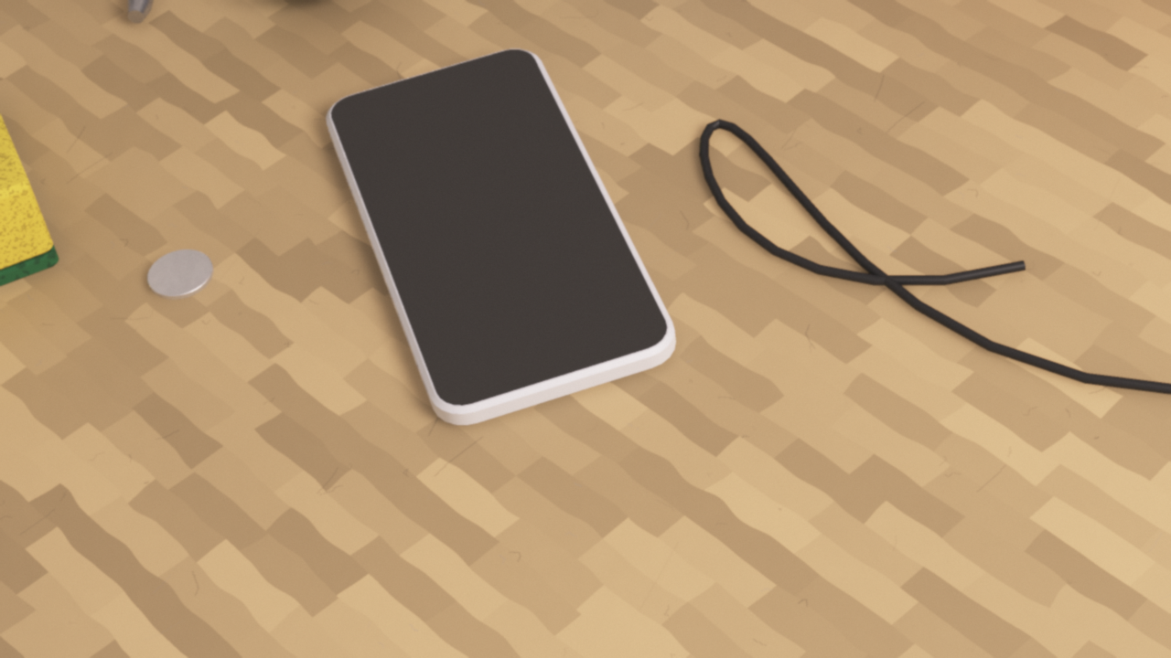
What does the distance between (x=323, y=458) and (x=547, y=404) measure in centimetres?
6.9

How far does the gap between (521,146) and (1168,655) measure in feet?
0.91

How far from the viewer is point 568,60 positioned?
792 millimetres

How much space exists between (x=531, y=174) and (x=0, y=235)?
0.17 m

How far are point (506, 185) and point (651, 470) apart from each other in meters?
0.13

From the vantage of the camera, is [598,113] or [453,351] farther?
[598,113]

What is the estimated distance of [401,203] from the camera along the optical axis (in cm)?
73.7

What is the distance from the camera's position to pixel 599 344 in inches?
26.89

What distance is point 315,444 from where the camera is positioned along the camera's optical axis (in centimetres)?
67.9

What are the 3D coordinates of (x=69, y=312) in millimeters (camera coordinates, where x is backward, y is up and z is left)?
(-732, 5, 166)

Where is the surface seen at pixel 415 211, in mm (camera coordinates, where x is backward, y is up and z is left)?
(-734, 38, 55)

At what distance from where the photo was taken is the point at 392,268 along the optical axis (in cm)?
71.7

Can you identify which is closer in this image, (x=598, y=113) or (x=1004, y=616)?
(x=1004, y=616)

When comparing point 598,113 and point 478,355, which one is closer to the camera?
point 478,355

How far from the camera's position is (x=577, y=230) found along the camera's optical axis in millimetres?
719

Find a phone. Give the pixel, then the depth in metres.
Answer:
[496,238], 0.721 metres

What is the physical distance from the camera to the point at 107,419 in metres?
0.70

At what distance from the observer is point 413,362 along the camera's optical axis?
698 millimetres
